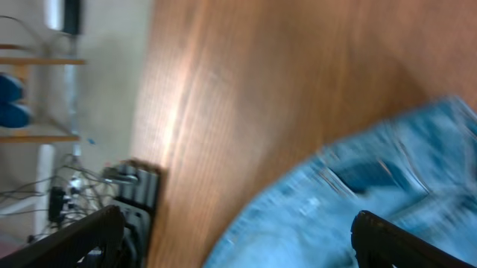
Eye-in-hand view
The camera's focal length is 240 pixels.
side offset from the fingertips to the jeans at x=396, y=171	7 inches right
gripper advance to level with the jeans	6 inches
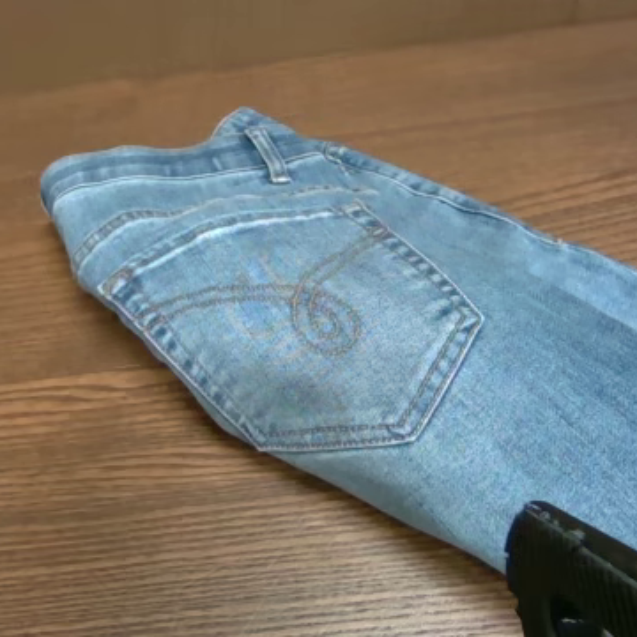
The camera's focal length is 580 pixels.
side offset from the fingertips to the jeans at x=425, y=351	3 inches right
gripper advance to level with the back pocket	6 inches
